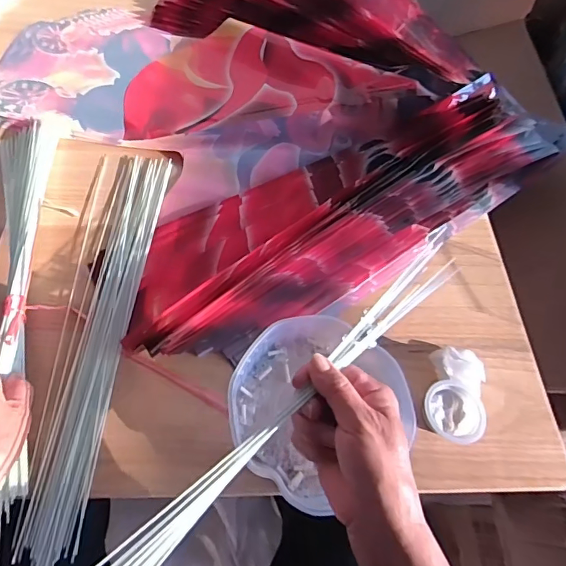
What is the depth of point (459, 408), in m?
0.430
